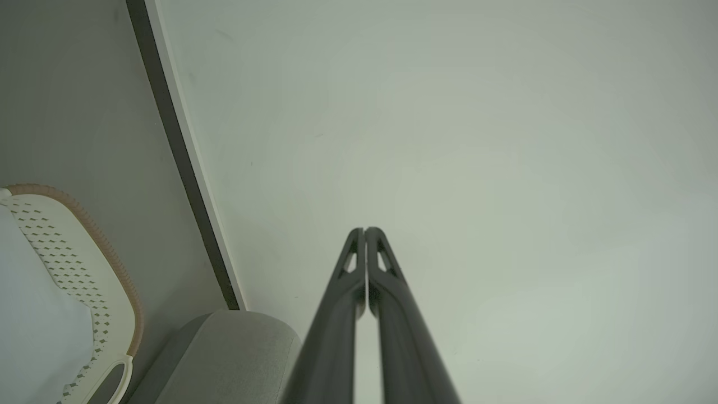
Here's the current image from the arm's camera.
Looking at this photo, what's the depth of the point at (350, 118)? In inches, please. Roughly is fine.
Approx. 25 inches
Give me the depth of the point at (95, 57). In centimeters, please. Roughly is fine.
Approx. 47 centimeters
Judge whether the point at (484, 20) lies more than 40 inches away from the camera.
No
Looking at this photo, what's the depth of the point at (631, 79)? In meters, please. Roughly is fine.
Approx. 0.55 meters
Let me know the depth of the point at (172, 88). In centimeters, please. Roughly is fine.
Approx. 60 centimeters
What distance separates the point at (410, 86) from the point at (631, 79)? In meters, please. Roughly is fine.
Approx. 0.47 meters
